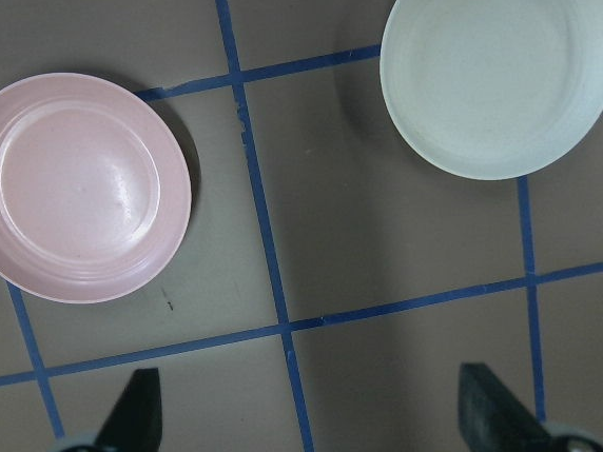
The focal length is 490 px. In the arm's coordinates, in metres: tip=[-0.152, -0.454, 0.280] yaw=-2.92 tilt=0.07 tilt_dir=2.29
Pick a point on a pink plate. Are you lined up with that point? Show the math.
Pink plate: at (72, 183)
Going straight down, the gripper lands at: (273, 207)
Offset right in the picture ≈ -0.182 m
Offset up in the picture ≈ 0.028 m
Picture right, in the arm's axes = (cos(yaw), sin(yaw)) = (cos(-2.92), sin(-2.92)) = (-0.976, -0.220)
Picture up, in the arm's axes = (-sin(yaw), cos(yaw)) = (0.220, -0.976)
Move = offset right × picture right + offset up × picture up = -0.182 × (-0.976, -0.220) + 0.028 × (0.220, -0.976) = (0.184, 0.013) m
Goal = tip + move = (-0.152, -0.454) + (0.184, 0.013) = (0.032, -0.441) m
Distance to move = √(0.184² + 0.013²) = 0.184 m
Lined up (within 0.02 m)? 0.184 ≥ 0.02, so no
